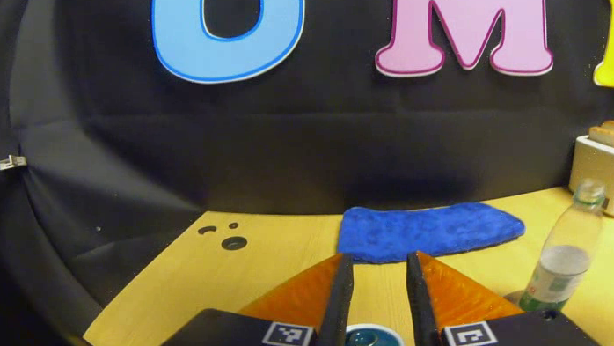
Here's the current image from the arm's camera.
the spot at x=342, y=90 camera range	42.8 cm
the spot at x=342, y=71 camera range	41.0 cm
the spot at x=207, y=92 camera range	45.8 cm
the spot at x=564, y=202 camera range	43.8 cm
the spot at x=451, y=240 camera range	42.7 cm
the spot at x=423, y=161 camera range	48.7 cm
